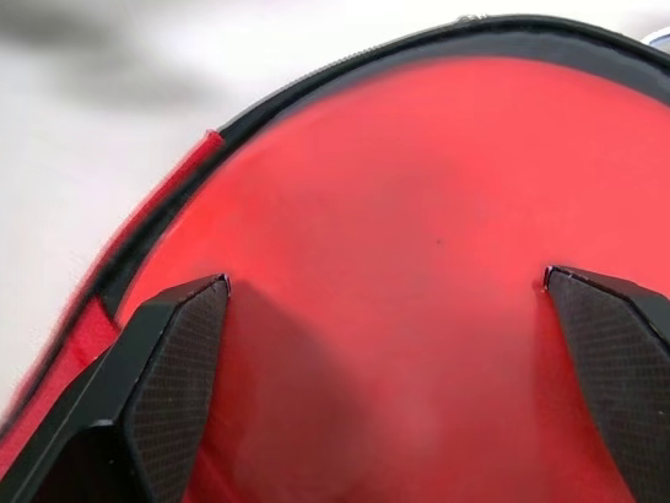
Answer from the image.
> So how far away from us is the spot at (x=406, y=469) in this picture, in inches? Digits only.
3.5
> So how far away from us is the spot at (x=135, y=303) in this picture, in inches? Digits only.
4.1
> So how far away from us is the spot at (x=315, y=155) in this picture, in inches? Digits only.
4.7
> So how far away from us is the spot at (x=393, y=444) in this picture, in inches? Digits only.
3.5
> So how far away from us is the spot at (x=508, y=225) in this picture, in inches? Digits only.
4.3
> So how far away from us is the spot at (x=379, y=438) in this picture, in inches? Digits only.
3.6
